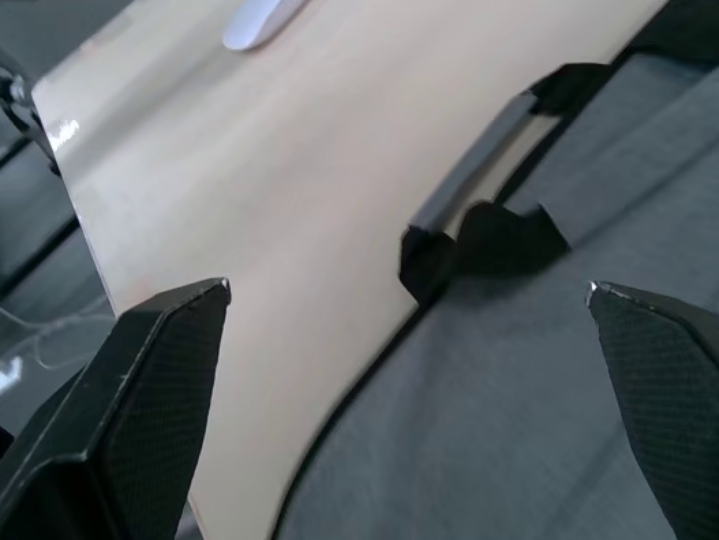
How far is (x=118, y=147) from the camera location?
46.8cm

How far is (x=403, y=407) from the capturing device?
18.5 centimetres

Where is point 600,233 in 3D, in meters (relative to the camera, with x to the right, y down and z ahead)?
(0.083, -0.012, 0.183)

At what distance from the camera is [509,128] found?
0.27m

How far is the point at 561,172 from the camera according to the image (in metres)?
0.20

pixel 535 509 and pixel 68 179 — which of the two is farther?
pixel 68 179

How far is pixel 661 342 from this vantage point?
80mm

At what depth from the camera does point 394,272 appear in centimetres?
25.6

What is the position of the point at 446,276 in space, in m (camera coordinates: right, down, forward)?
(0.032, 0.003, 0.200)

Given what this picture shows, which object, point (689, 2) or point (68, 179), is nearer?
point (689, 2)

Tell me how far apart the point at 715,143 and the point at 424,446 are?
0.475 ft

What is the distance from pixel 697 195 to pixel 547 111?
108 mm

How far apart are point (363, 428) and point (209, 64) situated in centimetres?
40.0

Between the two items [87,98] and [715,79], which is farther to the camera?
[87,98]

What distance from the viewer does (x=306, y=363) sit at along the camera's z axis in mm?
251

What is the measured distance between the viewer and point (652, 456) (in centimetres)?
8.2

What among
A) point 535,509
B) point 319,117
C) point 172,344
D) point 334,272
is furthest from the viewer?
point 319,117

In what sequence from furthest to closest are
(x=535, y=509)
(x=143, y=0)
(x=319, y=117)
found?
(x=143, y=0)
(x=319, y=117)
(x=535, y=509)

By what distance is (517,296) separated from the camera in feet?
0.61

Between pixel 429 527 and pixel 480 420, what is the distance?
0.04m

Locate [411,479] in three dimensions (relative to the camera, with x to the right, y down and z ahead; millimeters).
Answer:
(16, 67, 172)

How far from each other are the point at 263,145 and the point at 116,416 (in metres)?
0.33

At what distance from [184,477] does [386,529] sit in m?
0.11
